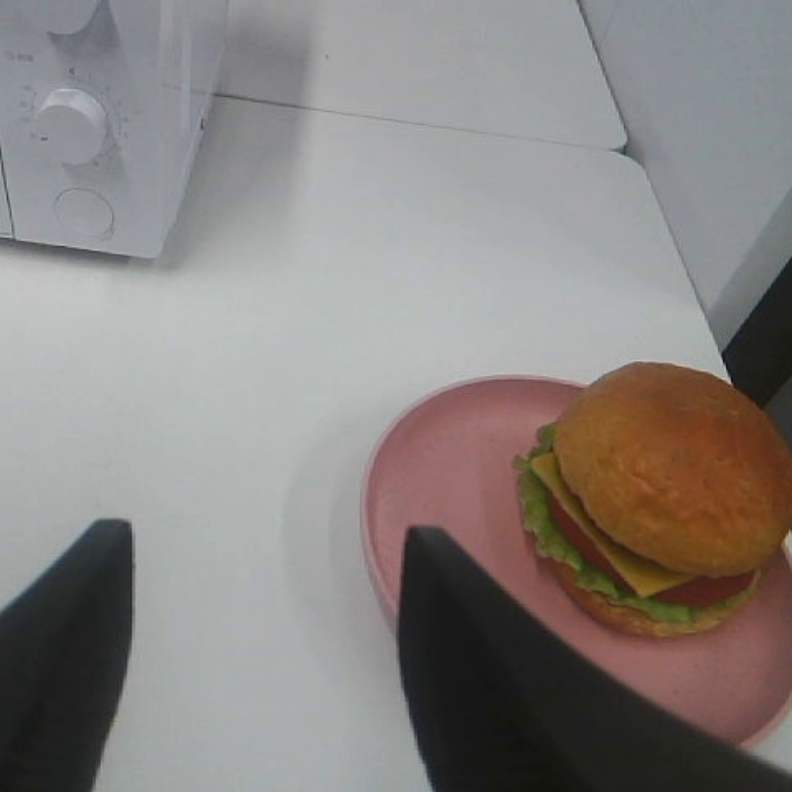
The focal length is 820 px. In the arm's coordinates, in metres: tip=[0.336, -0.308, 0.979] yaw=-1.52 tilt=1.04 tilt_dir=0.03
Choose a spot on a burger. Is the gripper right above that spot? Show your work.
Burger: at (655, 485)
Going straight down, the gripper lands: below the picture
Error right in the picture ~ 0.165 m
Error up in the picture ~ 0.120 m
Picture right, in the arm's axes = (cos(yaw), sin(yaw)) = (cos(-1.52), sin(-1.52)) = (0.051, -0.999)
Picture up, in the arm's axes = (-sin(yaw), cos(yaw)) = (0.999, 0.051)
Move = error right * picture right + error up * picture up = 0.165 * (0.051, -0.999) + 0.120 * (0.999, 0.051) = (0.128, -0.159) m
New position = tip + move = (0.336, -0.308) + (0.128, -0.159) = (0.464, -0.467) m
Distance to move = sqrt(0.128**2 + (-0.159)**2) = 0.204 m
Lined up (within 0.02 m)? 0.204 >= 0.02, so no
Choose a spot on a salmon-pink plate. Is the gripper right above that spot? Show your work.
Salmon-pink plate: at (447, 479)
Going straight down, the gripper lands: below the picture
Error right in the picture ~ 0.105 m
Error up in the picture ~ 0.165 m
Picture right, in the arm's axes = (cos(yaw), sin(yaw)) = (cos(-1.52), sin(-1.52)) = (0.051, -0.999)
Picture up, in the arm's axes = (-sin(yaw), cos(yaw)) = (0.999, 0.051)
Move = error right * picture right + error up * picture up = 0.105 * (0.051, -0.999) + 0.165 * (0.999, 0.051) = (0.170, -0.096) m
New position = tip + move = (0.336, -0.308) + (0.170, -0.096) = (0.506, -0.404) m
Distance to move = sqrt(0.170**2 + (-0.096)**2) = 0.195 m
Lined up (within 0.02 m)? 0.195 >= 0.02, so no
